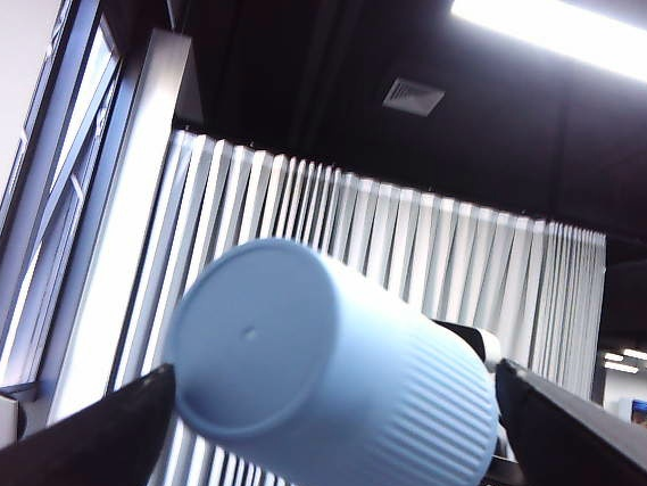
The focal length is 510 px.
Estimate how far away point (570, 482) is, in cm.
10.1
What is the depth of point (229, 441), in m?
0.120
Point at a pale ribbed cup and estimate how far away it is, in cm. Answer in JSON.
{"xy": [339, 386], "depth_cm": 11.7}
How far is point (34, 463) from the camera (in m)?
0.083
